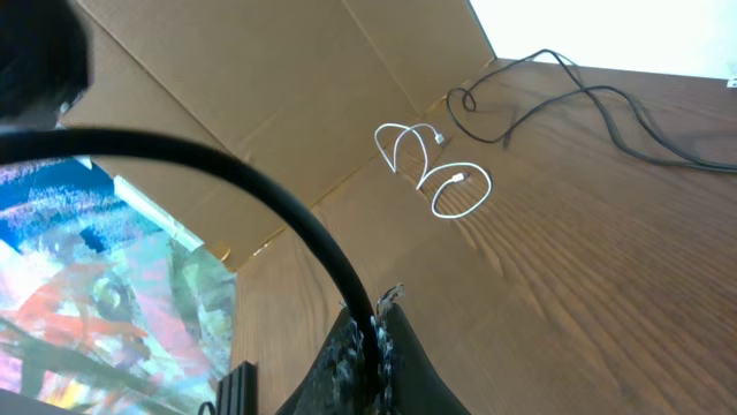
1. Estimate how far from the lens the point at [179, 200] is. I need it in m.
About 0.836 metres
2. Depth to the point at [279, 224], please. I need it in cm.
About 91.3 centimetres
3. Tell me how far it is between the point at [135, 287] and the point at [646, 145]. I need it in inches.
About 41.1 inches
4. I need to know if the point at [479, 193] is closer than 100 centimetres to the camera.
Yes
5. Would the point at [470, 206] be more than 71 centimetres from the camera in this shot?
No
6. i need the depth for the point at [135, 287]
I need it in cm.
About 90.6 centimetres
